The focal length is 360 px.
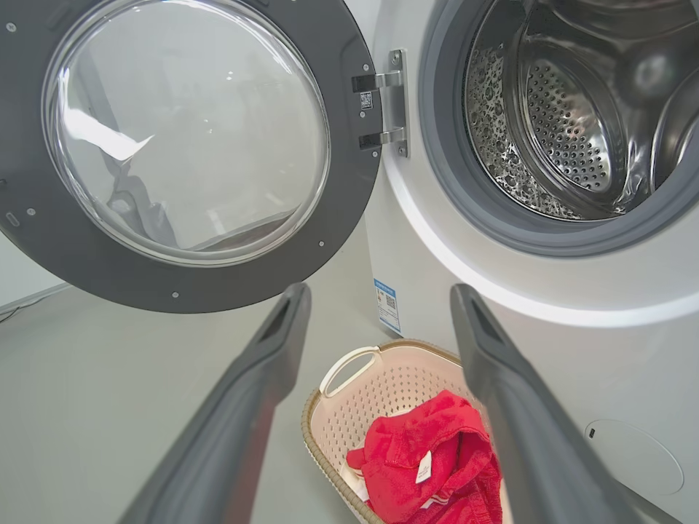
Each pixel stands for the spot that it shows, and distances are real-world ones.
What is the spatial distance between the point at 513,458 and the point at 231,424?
5.0 centimetres

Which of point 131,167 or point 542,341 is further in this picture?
point 542,341

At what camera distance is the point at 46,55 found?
320 millimetres

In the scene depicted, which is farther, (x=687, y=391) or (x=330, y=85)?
(x=330, y=85)

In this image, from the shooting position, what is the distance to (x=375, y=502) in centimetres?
43.1

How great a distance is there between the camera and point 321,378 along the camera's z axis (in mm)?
700

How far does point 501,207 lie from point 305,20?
32.0 cm

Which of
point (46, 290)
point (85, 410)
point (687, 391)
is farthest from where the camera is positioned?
point (46, 290)

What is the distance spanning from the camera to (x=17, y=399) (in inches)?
29.52

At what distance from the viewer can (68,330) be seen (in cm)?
95.0

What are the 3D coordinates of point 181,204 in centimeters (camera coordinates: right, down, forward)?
(-17.3, -5.9, 37.3)

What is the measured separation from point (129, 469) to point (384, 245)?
561mm

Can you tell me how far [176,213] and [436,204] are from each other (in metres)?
0.334

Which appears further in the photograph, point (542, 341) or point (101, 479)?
point (101, 479)

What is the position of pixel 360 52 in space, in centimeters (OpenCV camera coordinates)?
(1.3, -25.3, 42.7)

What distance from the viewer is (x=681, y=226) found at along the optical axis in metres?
0.288

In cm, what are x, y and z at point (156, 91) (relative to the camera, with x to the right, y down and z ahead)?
(-18.2, -16.0, 33.7)

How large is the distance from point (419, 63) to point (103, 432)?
0.805 meters

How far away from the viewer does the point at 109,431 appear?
0.659m

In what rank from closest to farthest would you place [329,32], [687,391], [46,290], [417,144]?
[687,391]
[329,32]
[417,144]
[46,290]

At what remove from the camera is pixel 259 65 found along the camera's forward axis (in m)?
0.356

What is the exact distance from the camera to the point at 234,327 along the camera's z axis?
881mm
